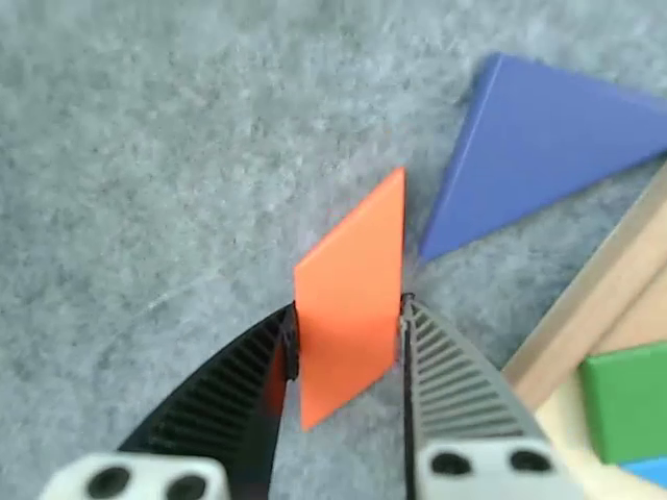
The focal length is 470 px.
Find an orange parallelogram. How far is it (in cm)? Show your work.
Position in the image: (348, 278)
Endpoints: (295, 296), (399, 300)
Span in the image = sqrt((399 - 295)**2 + (300 - 296)**2) = 104 px
Real span ~ 2.4 cm
Depth = focal length * real span / span in the image = 470 * 2.4 / 104 = 10.8 cm
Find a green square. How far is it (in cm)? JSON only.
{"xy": [623, 382], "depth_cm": 10.7}
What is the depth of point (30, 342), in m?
0.122
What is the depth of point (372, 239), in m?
0.102
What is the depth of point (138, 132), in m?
0.100
